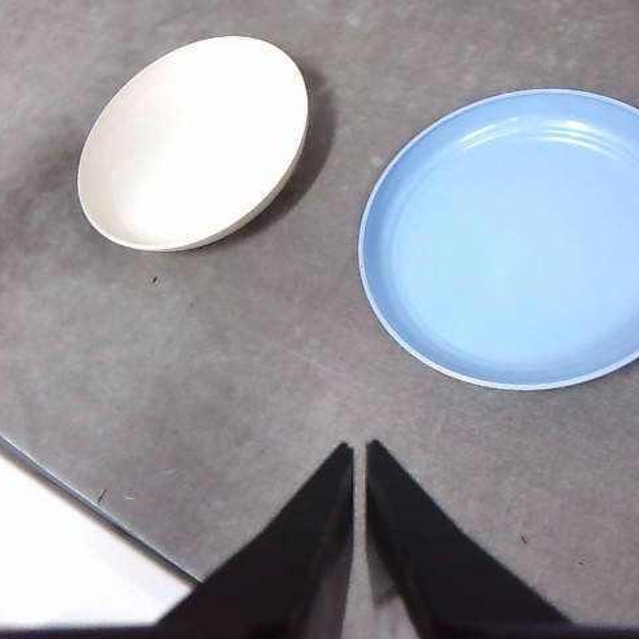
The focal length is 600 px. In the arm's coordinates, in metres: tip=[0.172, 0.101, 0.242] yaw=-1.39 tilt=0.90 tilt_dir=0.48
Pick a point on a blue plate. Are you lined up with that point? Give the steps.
Blue plate: pixel (537, 238)
Spot straight below the gripper: (503, 566)
Error right in the image ≈ 0.041 m
Error up in the image ≈ 0.185 m
Image right, in the arm's axes = (cos(yaw), sin(yaw)) = (cos(-1.39), sin(-1.39)) = (0.180, -0.984)
Image up, in the arm's axes = (-sin(yaw), cos(yaw)) = (0.984, 0.180)
Move = error right × image right + error up × image up = 0.041 × (0.180, -0.984) + 0.185 × (0.984, 0.180) = (0.189, -0.007) m
Goal = tip + move = (0.172, 0.101) + (0.189, -0.007) = (0.361, 0.094) m
Distance to move = √(0.189² + (-0.007)²) = 0.189 m
Lined up (within 0.02 m)? 0.189 ≥ 0.02, so no
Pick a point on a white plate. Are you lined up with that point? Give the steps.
White plate: pixel (193, 147)
Spot straight below the gripper: (503, 566)
Error right in the image ≈ -0.214 m
Error up in the image ≈ 0.320 m
Image right, in the arm's axes = (cos(yaw), sin(yaw)) = (cos(-1.39), sin(-1.39)) = (0.180, -0.984)
Image up, in the arm's axes = (-sin(yaw), cos(yaw)) = (0.984, 0.180)
Move = error right × image right + error up × image up = -0.214 × (0.180, -0.984) + 0.320 × (0.984, 0.180) = (0.276, 0.268) m
Goal = tip + move = (0.172, 0.101) + (0.276, 0.268) = (0.448, 0.369) m
Distance to move = √(0.276² + 0.268²) = 0.385 m
Lined up (within 0.02 m)? 0.385 ≥ 0.02, so no
